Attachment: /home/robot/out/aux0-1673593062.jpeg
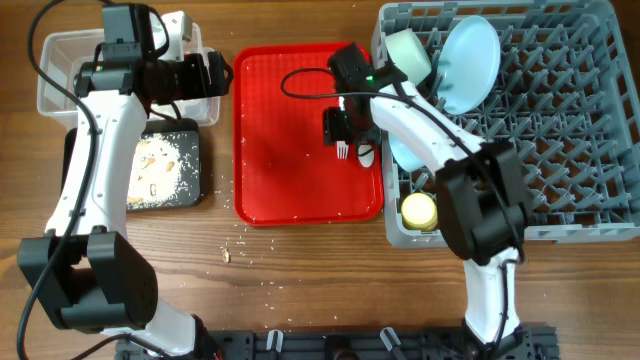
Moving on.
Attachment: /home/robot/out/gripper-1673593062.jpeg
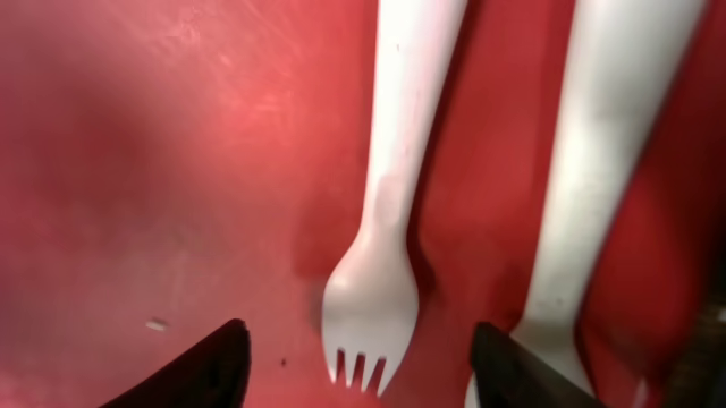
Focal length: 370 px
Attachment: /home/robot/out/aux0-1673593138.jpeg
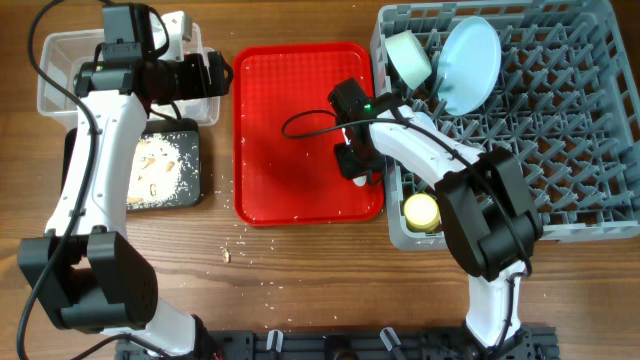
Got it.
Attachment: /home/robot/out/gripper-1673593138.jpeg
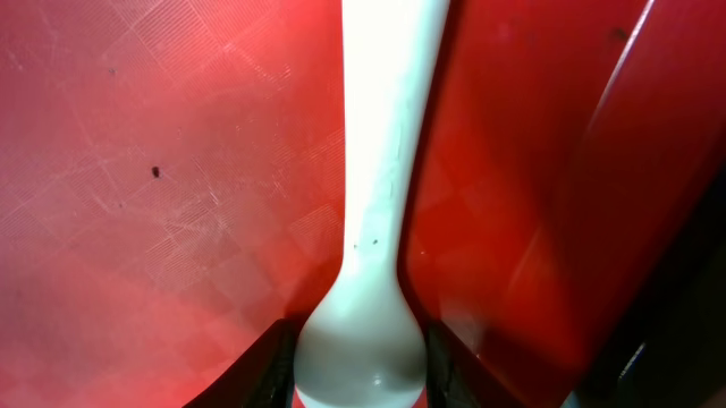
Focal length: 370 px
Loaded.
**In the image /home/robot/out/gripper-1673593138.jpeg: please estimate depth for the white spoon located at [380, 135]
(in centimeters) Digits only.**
6.8

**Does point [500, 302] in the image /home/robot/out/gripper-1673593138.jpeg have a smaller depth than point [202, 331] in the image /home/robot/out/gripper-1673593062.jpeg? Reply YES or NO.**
YES

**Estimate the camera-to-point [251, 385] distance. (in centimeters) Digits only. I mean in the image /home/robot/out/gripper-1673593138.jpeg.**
6.1

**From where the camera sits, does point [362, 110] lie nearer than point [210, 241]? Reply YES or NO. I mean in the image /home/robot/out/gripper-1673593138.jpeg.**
YES

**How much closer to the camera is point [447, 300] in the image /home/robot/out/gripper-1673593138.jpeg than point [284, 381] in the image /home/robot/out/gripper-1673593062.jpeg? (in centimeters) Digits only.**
3.6

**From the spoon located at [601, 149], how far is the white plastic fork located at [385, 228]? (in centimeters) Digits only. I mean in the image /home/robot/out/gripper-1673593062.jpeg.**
5.2

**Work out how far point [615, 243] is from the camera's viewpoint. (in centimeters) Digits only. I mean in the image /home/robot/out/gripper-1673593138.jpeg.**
7.7

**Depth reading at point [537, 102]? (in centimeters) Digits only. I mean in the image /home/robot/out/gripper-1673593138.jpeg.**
7.0

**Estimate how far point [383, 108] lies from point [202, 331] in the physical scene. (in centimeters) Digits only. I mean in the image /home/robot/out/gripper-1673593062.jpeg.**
9.6

